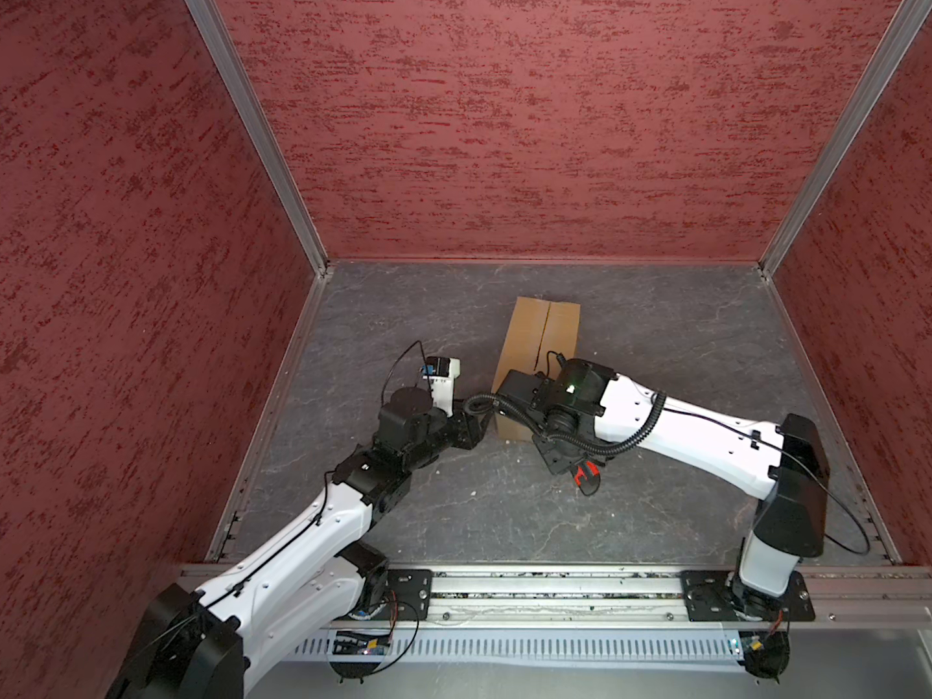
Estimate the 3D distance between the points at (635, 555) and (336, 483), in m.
0.517
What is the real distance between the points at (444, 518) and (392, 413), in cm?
32.8
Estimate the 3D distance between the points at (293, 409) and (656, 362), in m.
0.781
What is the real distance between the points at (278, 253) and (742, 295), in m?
1.117
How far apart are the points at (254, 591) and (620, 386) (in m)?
0.414
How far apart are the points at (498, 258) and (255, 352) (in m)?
0.613
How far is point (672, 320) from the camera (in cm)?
112.5
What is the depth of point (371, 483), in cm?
58.9
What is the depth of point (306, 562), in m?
0.493
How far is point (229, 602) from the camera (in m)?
0.433
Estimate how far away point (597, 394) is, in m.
0.515
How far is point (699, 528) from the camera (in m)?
0.826
